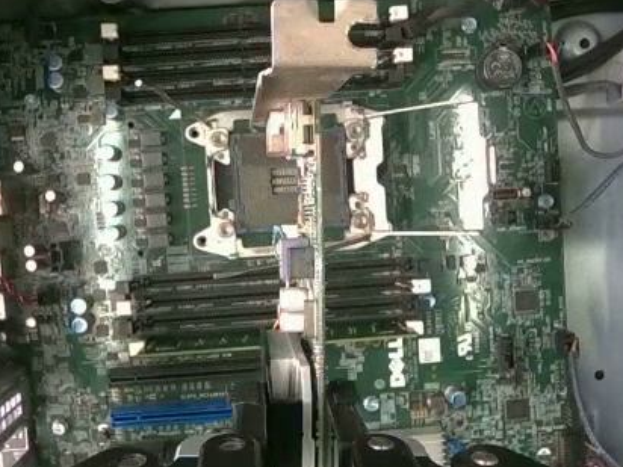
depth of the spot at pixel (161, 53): 296 millimeters
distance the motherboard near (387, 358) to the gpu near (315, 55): 230 millimeters
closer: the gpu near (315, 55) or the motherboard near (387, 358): the gpu
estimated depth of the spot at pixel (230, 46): 300 millimeters
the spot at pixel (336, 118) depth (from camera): 309 millimeters
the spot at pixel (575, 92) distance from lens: 334 millimeters
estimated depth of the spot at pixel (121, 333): 291 millimeters
